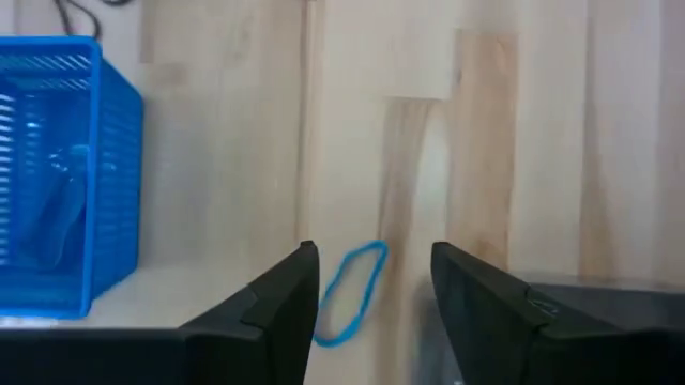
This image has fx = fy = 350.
Input: How far is the perforated blue plastic basket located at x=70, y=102 from where the picture was taken?
Output: Around 24.1 centimetres
Input: what's the in-plane offset to the perforated blue plastic basket from the tool tip's line
Output: 20.4 centimetres left, 3.5 centimetres up
